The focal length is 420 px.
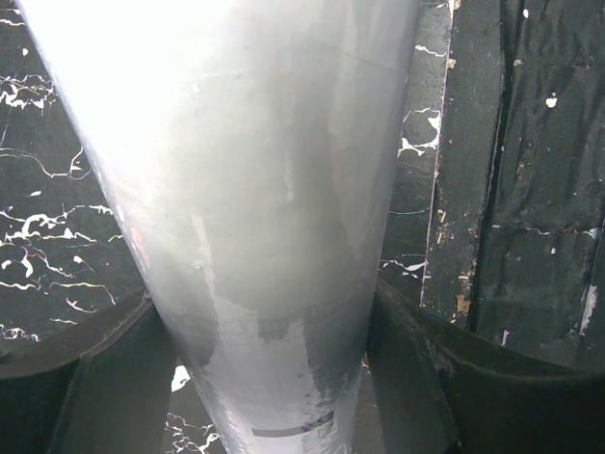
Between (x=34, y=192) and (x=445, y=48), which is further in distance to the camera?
(x=34, y=192)

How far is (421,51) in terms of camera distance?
0.829ft

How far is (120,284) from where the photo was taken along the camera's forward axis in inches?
12.35

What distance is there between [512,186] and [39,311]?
14.35 inches

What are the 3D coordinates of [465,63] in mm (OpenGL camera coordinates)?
(97, 98, -256)

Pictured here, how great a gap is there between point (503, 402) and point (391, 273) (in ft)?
0.742

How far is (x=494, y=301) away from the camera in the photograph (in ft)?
0.917

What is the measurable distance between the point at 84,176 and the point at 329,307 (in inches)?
10.82

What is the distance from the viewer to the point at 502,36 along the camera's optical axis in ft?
0.825

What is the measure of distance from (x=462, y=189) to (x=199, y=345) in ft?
0.726

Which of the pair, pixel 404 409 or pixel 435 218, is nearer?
pixel 404 409

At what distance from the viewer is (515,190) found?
0.873ft

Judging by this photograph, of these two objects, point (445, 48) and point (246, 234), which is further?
point (445, 48)

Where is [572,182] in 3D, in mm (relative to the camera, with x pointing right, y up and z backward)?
(162, 26, -259)

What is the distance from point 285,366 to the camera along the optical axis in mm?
99

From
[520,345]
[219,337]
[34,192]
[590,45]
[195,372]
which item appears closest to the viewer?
[219,337]

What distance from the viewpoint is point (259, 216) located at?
68mm

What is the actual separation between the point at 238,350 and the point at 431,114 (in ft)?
0.683

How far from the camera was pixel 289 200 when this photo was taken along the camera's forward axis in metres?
0.067

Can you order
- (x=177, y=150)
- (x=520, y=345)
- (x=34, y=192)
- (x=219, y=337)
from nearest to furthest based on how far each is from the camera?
(x=177, y=150)
(x=219, y=337)
(x=520, y=345)
(x=34, y=192)

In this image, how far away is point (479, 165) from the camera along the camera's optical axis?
0.875 feet

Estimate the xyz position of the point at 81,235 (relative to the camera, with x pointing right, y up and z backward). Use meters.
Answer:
(-0.170, -0.007, -0.310)

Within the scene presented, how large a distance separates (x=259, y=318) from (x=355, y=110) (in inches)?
1.77
